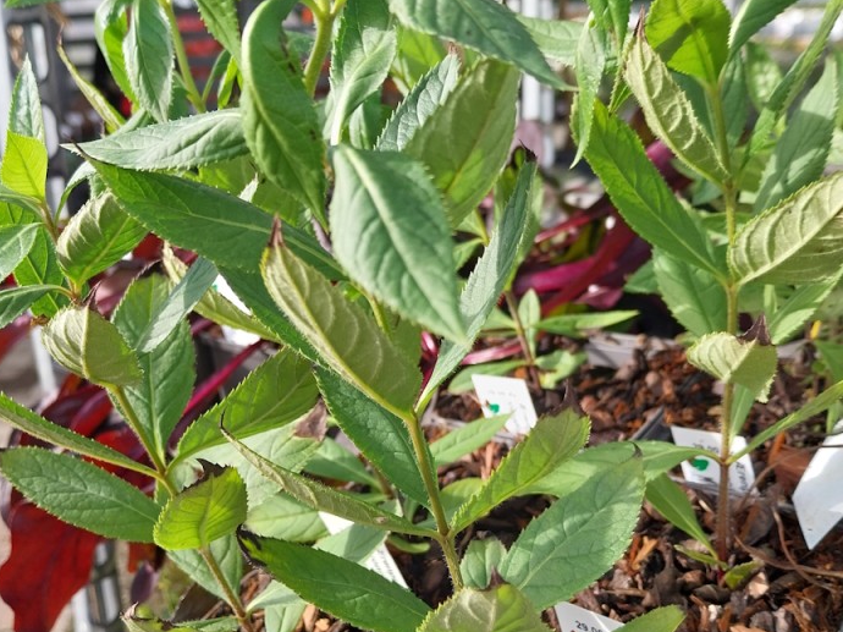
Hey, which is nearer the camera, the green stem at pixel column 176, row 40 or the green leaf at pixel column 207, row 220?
the green leaf
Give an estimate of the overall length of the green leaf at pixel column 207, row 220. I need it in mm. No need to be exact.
85 mm
